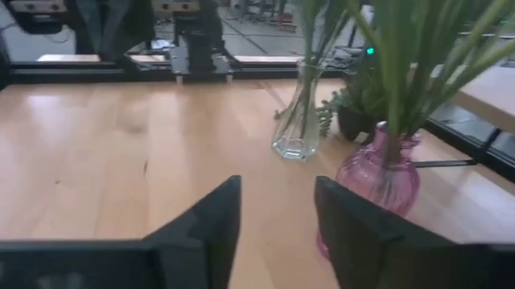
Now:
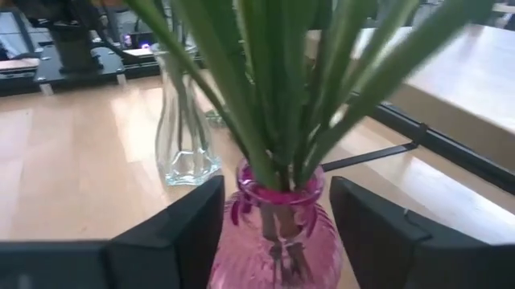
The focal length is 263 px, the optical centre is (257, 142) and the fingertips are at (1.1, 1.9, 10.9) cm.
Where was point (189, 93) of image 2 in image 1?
[311, 96]
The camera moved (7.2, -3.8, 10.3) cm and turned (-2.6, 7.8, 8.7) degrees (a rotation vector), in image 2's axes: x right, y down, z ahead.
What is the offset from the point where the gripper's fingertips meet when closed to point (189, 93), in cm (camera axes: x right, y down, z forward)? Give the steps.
Same point in image 1: (311, 96)
Lens distortion: small
Corrected for the turn = (311, 96) rotated by (2.6, -7.8, -8.7) degrees = (267, 80)
Shift in x = 267 - 189 = 78 px
Pixels from centre = 267 - 257 = 10 px
Depth = (focal length * move right - pixels from centre * move ahead) / shift = (263 * 7.2 - 10 * 10.3) / 78 = (1893.6 - 103) / 78 = 1790.6 / 78 = 23.0 cm
Right of the camera = (x - centre x) * depth / focal length = (189 - 257) * 23.0 / 263 = -5.9 cm
Down from the camera = (y - centre y) * depth / focal length = (93 - 142) * 23.0 / 263 = -4.3 cm
Offset = (right, down, depth) - fingertips = (-5.9, -4.3, 23.0) - (1.1, 1.9, 10.9) = (-7.0, -6.2, 12.1) cm
Would the fingertips close on that exact spot? no
